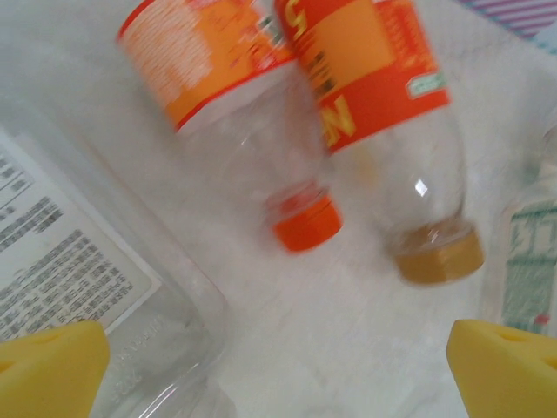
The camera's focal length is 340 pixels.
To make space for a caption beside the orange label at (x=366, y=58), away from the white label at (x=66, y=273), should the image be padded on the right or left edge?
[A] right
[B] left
[A] right
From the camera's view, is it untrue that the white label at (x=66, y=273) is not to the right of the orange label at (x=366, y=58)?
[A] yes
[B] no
[B] no
